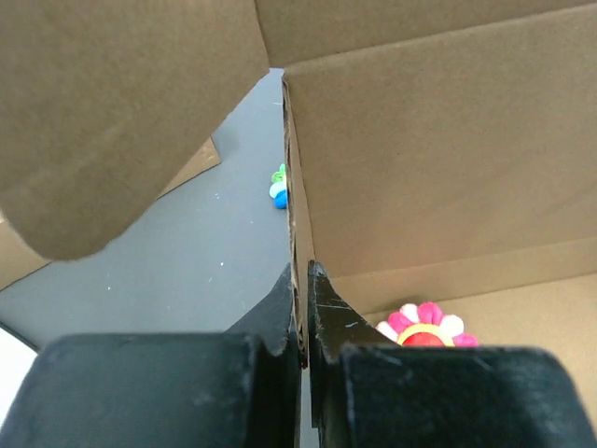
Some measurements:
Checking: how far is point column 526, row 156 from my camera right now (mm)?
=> Approximately 157 millimeters.
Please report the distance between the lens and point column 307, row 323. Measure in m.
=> It's roughly 0.093 meters from the lens.
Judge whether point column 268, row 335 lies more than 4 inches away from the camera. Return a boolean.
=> False
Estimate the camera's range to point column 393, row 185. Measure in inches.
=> It's roughly 6.5 inches from the lens.
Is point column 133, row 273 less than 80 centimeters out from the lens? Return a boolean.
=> True
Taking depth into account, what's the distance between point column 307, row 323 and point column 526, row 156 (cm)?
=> ~12.8 centimeters
